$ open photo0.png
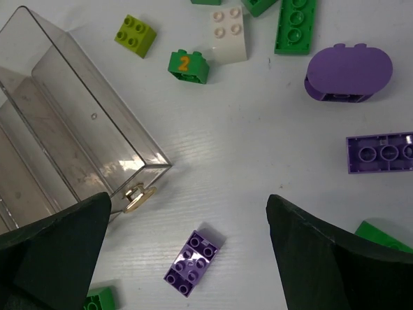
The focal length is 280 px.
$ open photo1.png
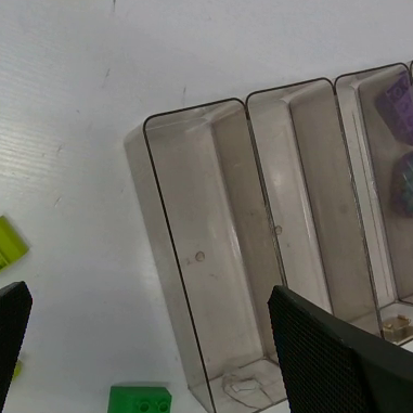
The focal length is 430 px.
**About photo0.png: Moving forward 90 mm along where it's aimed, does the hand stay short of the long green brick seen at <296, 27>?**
Yes

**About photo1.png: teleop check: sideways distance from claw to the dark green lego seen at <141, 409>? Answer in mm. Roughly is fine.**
Estimate: 12 mm to the left.

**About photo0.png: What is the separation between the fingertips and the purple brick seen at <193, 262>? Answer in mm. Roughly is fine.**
Around 151 mm to the purple brick seen at <193, 262>.

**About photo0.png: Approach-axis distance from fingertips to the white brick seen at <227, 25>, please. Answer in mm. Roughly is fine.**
About 193 mm along the axis.

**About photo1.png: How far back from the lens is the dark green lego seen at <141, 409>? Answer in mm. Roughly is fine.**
332 mm from the camera.

